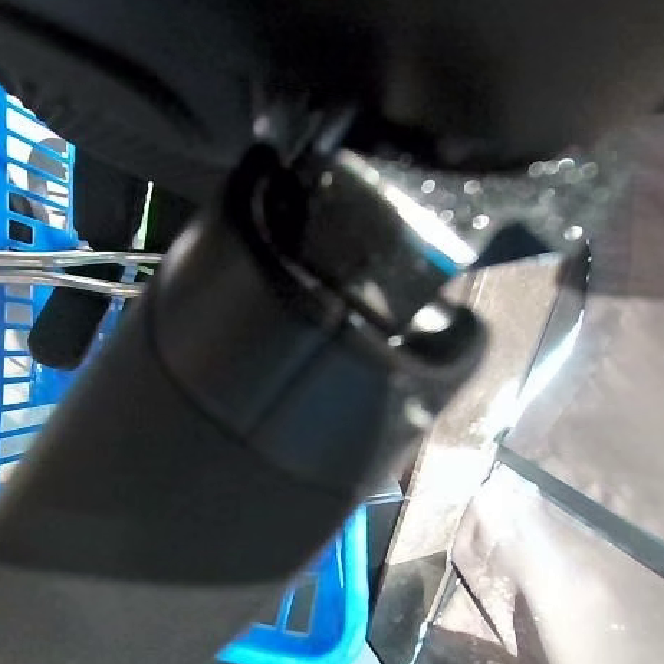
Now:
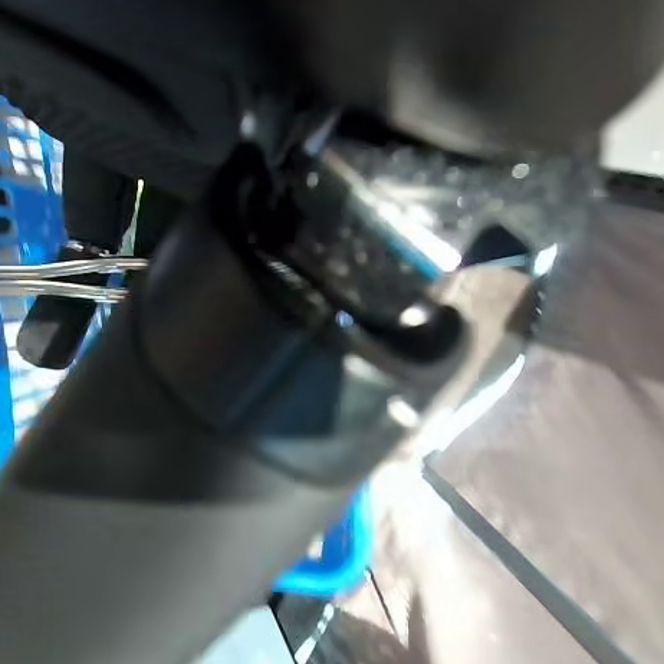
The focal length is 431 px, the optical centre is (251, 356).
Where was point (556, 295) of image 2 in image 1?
[605, 238]
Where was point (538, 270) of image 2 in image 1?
hidden
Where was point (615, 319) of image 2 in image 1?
out of view
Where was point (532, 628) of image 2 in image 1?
[659, 608]
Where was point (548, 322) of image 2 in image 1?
[602, 269]
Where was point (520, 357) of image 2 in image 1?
[580, 311]
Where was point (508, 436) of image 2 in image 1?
[585, 398]
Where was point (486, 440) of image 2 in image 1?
[562, 407]
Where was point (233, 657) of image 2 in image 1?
out of view
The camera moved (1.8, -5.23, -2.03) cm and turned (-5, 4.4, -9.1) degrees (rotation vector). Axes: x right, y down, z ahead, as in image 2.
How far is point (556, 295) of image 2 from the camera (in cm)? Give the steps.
In image 1: (605, 238)
Lens distortion: small
Without the rotation = (605, 238) rotated by (5, -4.4, 9.1) degrees = (576, 258)
Parallax in y = 258 - 295 = -37 px
Pixels from centre = 258 - 356 = -98 px
Depth = (focal length × move down - pixels from centre × move ahead) / parallax = (431 × (-5.23) - (-98) × (-2.03)) / (-37) = (-2254.13 - 198.94) / (-37) = -2453.07 / (-37) = 66.3 cm
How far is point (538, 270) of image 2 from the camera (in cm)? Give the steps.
In image 1: hidden, so can't triangulate
Depth by eye ≈ 65.8 cm
